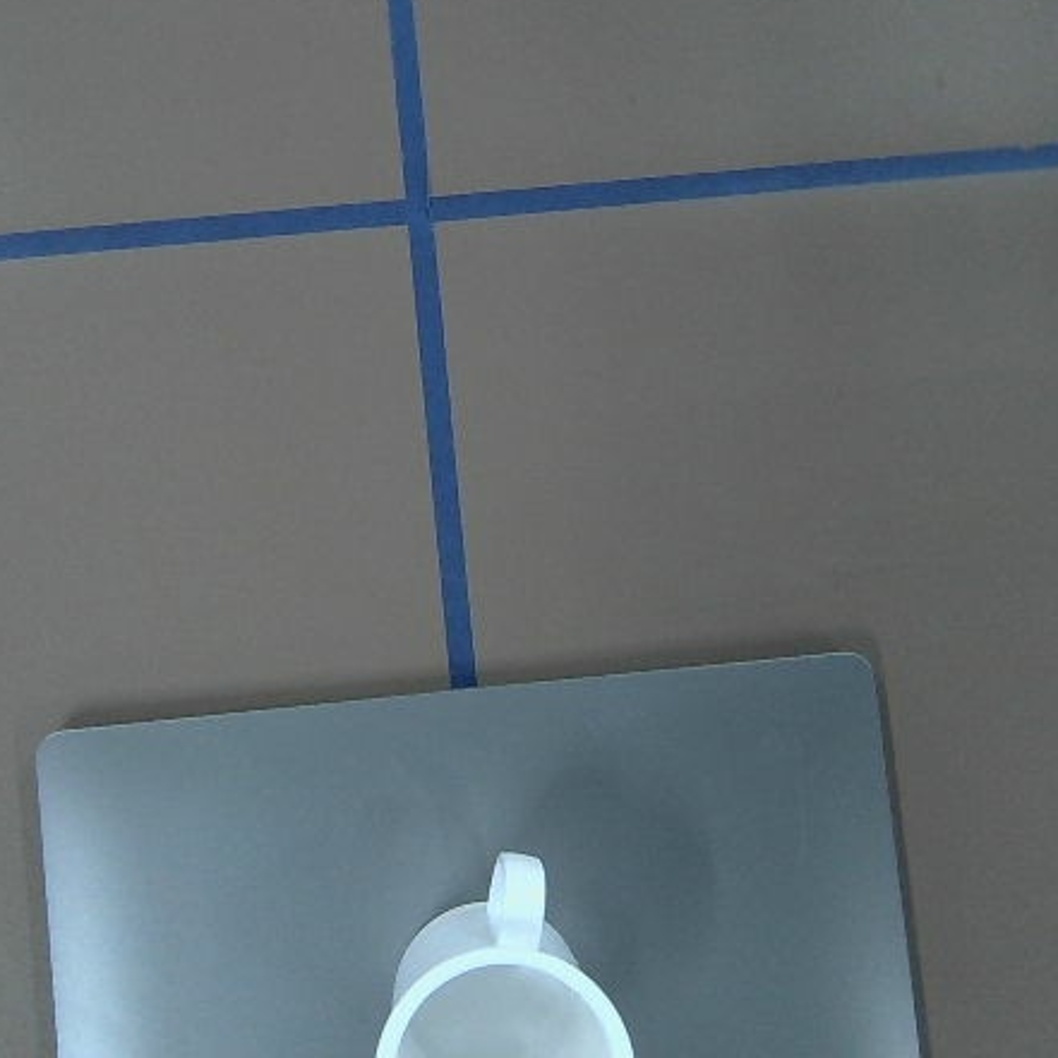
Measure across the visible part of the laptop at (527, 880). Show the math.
Actual size ≈ 29.2 cm
Endpoints: (48, 917), (897, 853)
Size in pixels = sqrt((897 - 48)^2 + (917 - 853)^2) = 851 px
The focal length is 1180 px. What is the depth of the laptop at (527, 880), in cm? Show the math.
Depth = focal length * actual size / size in pixels = 1180 * 29.2 / 851 = 40.5 cm
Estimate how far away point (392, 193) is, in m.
0.426
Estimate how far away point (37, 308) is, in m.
0.420
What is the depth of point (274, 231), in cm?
42.4
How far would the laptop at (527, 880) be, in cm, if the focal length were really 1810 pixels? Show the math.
Depth = focal length * actual size / size in pixels = 1810 * 29.2 / 851 = 62.1 cm
